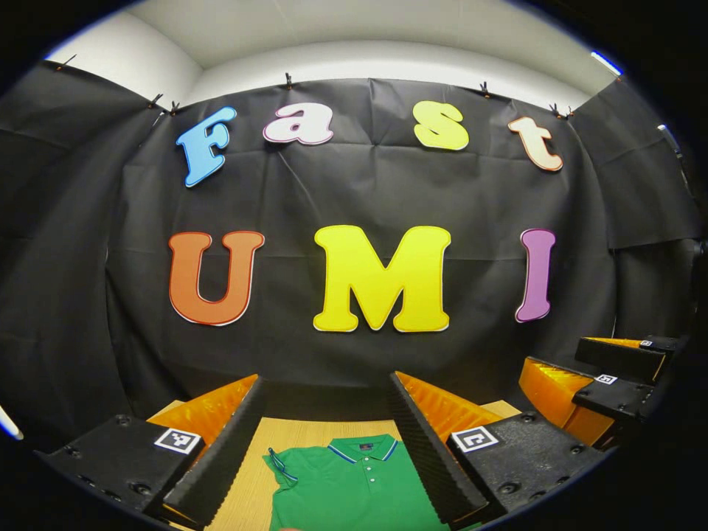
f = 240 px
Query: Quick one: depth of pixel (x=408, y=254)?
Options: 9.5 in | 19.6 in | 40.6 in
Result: 19.6 in
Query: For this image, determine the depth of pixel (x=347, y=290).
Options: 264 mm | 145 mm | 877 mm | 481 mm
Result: 481 mm
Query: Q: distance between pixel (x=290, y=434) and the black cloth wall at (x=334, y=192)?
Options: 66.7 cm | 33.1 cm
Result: 66.7 cm
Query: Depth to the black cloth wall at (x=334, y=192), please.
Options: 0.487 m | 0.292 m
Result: 0.487 m
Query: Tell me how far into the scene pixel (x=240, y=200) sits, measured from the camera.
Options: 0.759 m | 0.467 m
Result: 0.467 m
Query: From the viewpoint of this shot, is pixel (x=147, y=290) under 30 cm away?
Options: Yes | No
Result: No
